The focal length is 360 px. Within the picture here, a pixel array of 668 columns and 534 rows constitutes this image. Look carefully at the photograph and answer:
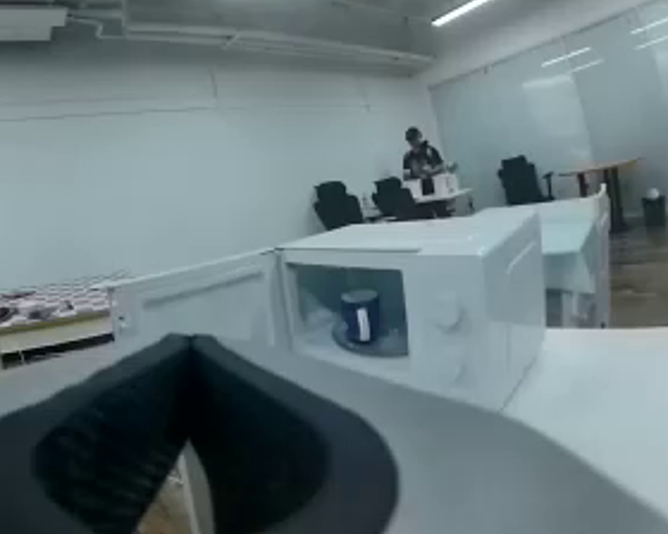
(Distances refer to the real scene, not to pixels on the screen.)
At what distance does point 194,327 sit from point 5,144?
316.7 cm

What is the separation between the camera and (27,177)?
2.37m

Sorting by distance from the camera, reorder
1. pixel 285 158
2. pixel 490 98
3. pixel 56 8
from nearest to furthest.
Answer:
1. pixel 56 8
2. pixel 285 158
3. pixel 490 98

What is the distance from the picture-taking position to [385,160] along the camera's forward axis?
5767 mm

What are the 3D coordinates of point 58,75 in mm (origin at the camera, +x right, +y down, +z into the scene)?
(-2549, -1760, 2394)

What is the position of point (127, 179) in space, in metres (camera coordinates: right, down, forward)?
(-1.977, -0.787, 3.059)

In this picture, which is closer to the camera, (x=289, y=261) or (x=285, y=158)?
(x=289, y=261)

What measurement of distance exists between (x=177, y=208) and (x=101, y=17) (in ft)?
6.81

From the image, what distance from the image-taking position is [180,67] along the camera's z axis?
10.844 ft

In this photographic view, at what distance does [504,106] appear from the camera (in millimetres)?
5607

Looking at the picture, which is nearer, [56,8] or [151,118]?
[56,8]

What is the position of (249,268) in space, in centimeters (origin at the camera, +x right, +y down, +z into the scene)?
(-17.6, 0.6, 77.4)

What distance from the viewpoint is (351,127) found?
524.2 cm

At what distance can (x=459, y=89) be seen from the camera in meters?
6.00

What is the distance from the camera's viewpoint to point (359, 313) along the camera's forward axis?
30.92 inches

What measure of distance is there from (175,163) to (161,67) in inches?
43.85

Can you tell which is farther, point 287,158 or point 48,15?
point 287,158

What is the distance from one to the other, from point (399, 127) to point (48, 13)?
5467 mm

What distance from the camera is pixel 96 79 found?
2.68m

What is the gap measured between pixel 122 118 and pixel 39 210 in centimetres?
127.8

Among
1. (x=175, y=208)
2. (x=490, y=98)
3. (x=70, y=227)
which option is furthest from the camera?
(x=490, y=98)

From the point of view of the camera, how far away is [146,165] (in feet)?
10.44

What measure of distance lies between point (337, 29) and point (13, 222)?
5072 mm
